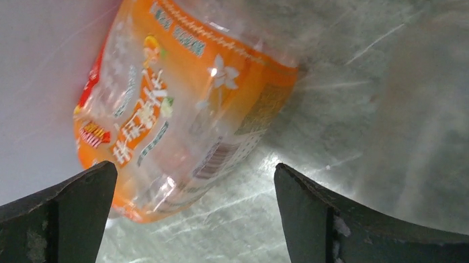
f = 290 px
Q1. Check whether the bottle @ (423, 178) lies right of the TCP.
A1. Yes

